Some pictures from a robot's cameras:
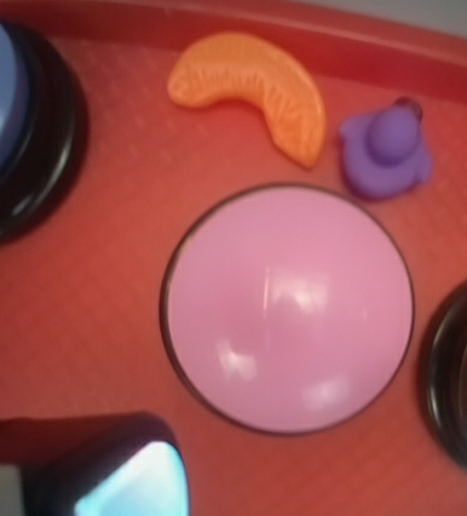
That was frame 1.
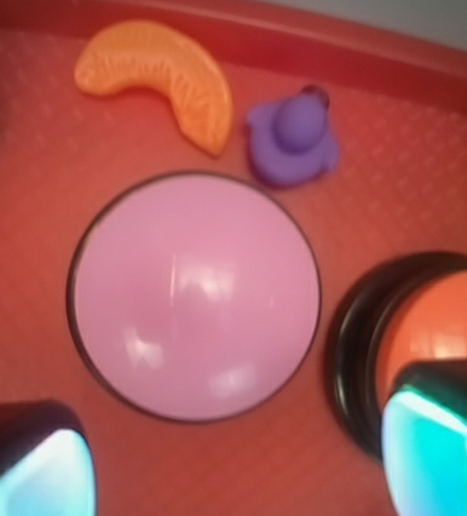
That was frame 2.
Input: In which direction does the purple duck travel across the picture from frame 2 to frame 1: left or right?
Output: right
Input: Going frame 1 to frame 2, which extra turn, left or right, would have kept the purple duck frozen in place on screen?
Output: left
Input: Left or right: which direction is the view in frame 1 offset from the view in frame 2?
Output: left
